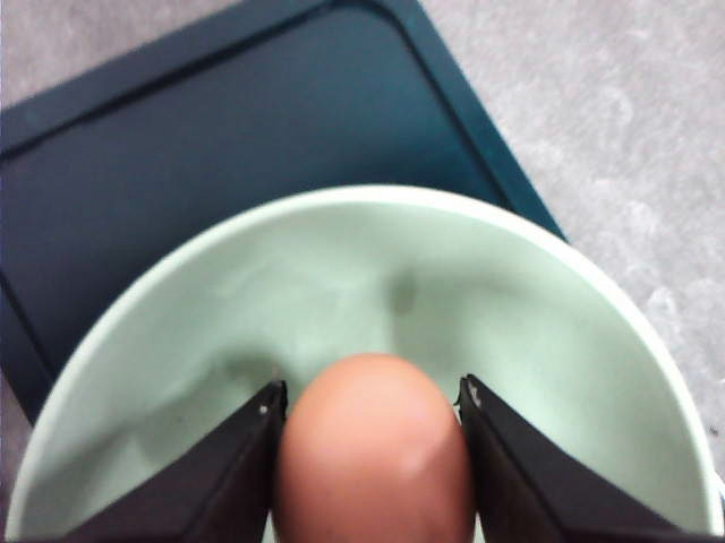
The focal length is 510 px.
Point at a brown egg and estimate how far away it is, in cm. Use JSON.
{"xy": [374, 466], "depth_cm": 9.8}
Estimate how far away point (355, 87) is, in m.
0.170
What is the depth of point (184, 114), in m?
0.162
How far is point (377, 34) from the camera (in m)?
0.174
